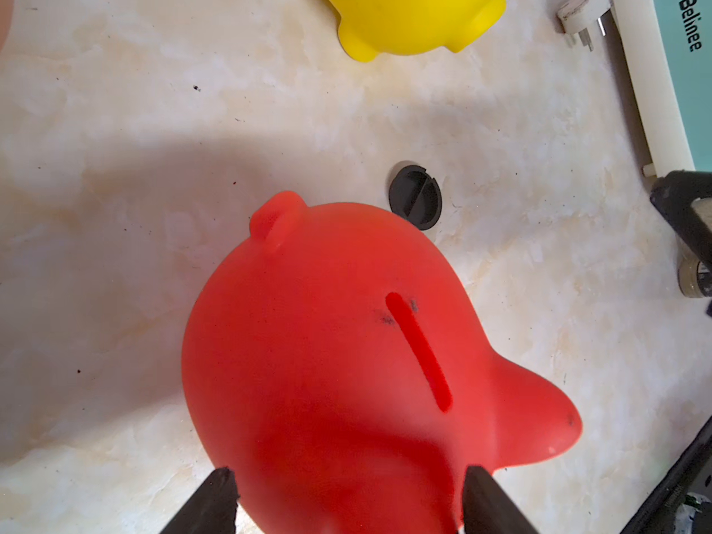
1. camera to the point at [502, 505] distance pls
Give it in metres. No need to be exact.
0.08 m.
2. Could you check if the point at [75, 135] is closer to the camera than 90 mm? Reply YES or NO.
NO.
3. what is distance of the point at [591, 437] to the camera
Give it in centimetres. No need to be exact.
31 cm.
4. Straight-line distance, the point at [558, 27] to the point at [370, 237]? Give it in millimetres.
355 mm.
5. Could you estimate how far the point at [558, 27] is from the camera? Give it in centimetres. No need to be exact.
35 cm.
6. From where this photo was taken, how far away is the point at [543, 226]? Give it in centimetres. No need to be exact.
31 cm.
